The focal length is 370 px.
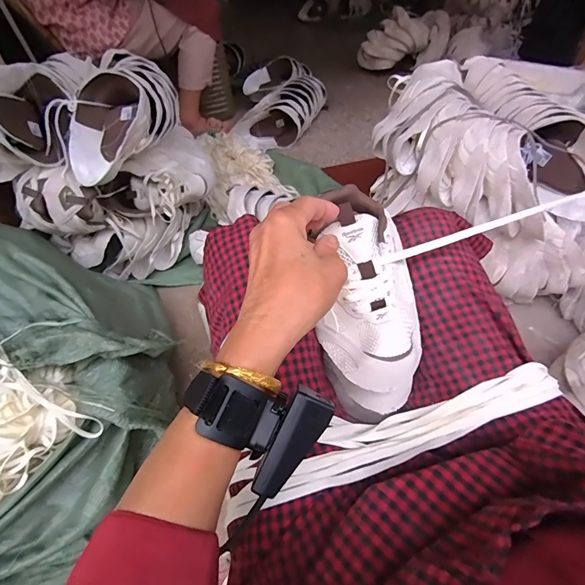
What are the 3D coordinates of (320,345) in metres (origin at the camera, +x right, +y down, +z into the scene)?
(0.030, 0.057, 0.399)

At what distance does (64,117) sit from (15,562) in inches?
28.92

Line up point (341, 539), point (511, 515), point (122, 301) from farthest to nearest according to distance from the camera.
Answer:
point (122, 301) > point (341, 539) > point (511, 515)

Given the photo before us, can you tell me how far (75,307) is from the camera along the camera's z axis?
1.928 ft

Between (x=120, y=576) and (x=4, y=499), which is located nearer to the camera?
(x=120, y=576)

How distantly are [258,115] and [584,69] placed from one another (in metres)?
1.03

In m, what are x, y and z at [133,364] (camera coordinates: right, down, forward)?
(-0.253, 0.114, 0.594)

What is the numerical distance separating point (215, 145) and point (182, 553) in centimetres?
118.1

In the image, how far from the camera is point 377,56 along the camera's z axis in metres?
1.61

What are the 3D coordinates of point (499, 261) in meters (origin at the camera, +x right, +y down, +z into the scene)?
(0.395, -0.059, 0.715)

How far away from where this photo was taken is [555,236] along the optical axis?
691 millimetres

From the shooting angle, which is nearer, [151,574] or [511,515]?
[151,574]

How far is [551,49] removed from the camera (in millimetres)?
1278

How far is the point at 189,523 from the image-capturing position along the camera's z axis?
194 mm

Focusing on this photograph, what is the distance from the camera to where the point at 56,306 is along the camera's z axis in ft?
1.93

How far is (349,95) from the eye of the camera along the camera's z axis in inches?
60.97

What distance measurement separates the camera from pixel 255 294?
9.85 inches

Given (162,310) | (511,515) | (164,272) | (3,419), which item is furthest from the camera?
(164,272)

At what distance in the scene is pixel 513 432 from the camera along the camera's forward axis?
34.0cm

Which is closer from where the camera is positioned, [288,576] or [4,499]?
[288,576]

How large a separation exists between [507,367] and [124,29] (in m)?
1.32

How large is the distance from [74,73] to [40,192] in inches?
13.68

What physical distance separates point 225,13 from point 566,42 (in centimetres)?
187.8
